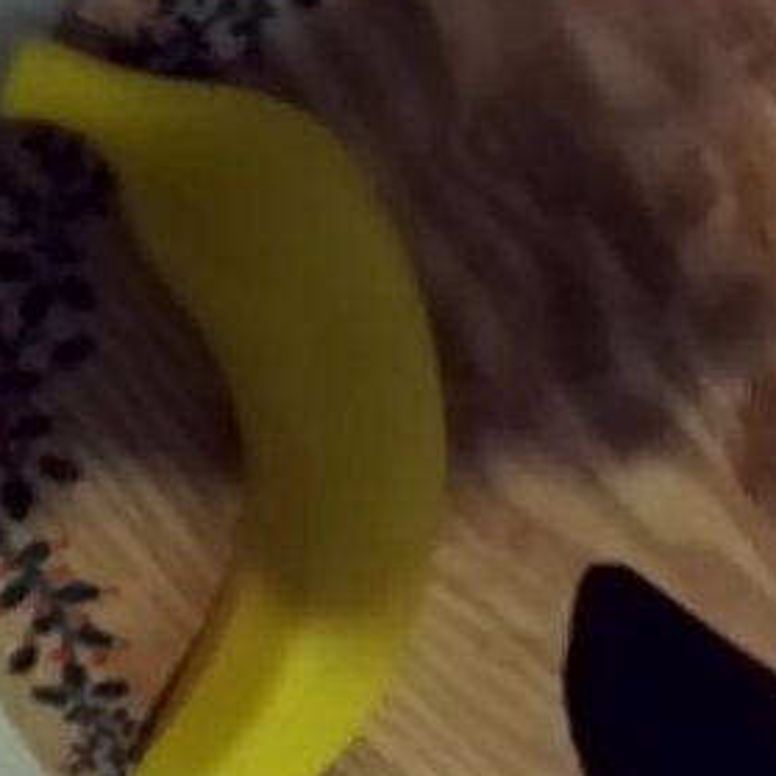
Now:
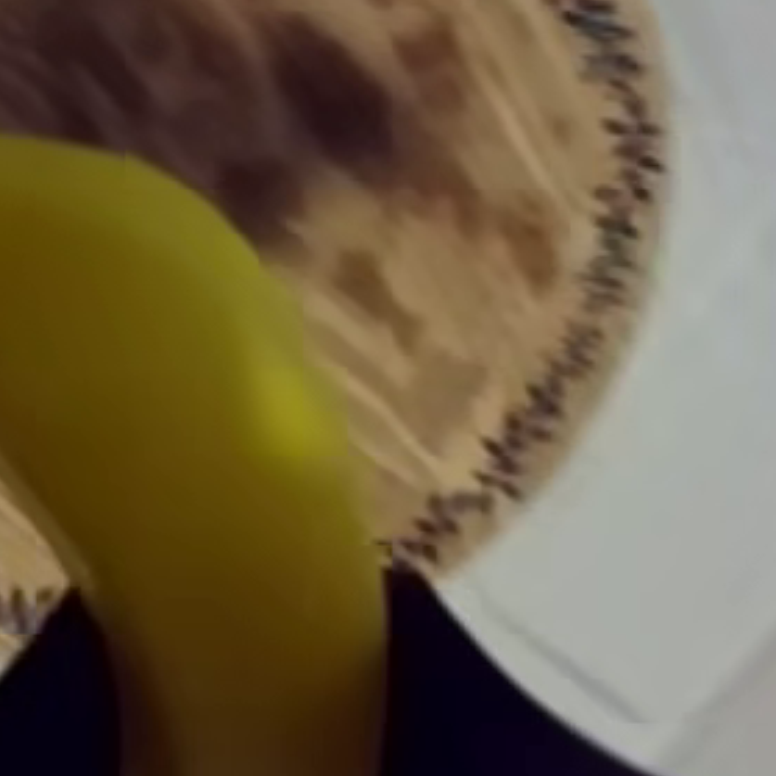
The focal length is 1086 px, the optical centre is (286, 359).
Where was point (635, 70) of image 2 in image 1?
out of view
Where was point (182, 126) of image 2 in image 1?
[710, 317]
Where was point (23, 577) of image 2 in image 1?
out of view
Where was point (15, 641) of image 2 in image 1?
out of view
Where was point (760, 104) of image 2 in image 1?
out of view
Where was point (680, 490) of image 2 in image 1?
out of view
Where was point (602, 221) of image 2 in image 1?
out of view
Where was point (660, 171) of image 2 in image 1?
out of view
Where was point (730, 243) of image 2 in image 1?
out of view
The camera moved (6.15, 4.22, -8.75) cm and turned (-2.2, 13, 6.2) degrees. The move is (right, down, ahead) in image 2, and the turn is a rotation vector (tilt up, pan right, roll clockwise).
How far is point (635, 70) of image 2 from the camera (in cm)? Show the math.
In image 1: out of view, so can't triangulate
Depth ~ 32.2 cm
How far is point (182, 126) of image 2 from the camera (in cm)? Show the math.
In image 1: (710, 317)
Lens distortion: too large to triangulate
Depth ~ 29.2 cm
